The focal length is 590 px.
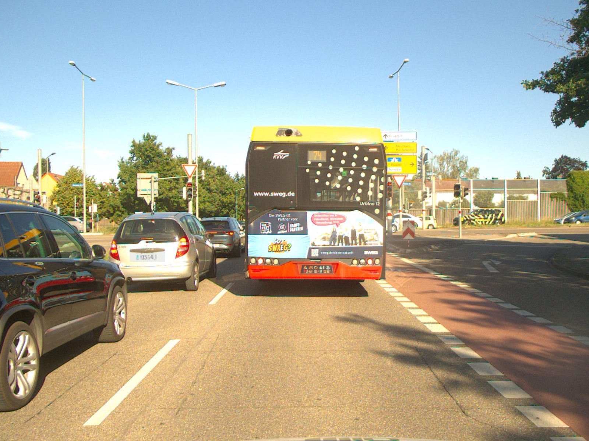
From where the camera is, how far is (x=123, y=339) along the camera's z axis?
7.45 meters

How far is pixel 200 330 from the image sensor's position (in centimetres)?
801

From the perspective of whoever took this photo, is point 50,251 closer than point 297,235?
Yes

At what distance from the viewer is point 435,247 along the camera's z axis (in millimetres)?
26450

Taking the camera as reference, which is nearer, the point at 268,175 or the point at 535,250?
the point at 268,175

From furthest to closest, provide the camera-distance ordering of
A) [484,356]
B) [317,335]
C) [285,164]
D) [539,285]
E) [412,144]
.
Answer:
[412,144]
[539,285]
[285,164]
[317,335]
[484,356]

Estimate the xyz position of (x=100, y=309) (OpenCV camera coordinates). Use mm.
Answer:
(-2178, 959, 6796)

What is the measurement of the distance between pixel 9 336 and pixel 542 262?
58.7 feet

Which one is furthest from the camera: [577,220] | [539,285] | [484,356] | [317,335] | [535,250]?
[577,220]

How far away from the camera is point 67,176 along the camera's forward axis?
7150cm

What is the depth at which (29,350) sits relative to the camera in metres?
5.06

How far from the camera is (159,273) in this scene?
11.8m

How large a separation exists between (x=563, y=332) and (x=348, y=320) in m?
2.96

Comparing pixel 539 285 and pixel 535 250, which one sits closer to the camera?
pixel 539 285

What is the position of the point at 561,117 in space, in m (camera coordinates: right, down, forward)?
(7.16, -2.64, 15.61)

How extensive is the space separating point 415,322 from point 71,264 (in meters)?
4.84

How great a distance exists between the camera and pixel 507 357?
6416mm

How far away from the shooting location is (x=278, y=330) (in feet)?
26.2

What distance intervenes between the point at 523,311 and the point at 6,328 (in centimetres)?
779

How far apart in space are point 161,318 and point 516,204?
63.0 metres

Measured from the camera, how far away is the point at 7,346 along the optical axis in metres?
4.71

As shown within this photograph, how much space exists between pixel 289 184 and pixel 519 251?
16.1m

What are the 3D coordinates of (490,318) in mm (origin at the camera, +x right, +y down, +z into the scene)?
(2940, 1404, 8827)
